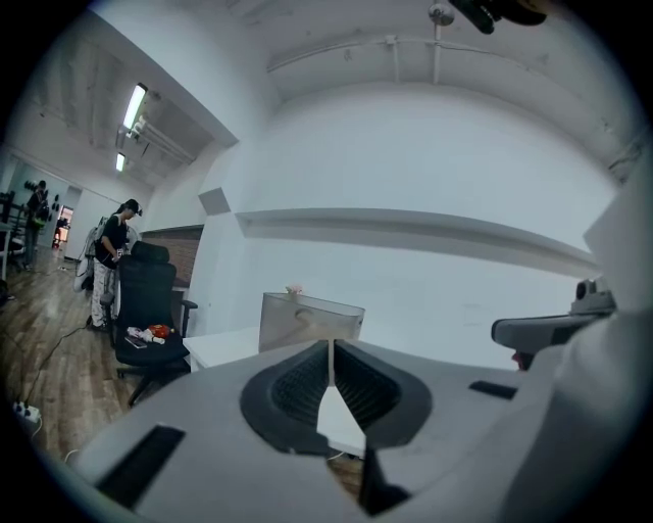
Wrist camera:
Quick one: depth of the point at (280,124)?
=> 1.21 m
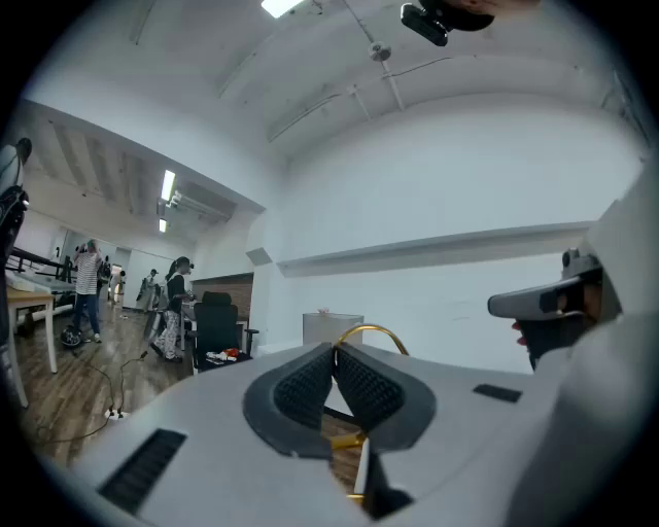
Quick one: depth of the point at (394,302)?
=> 1.06 m
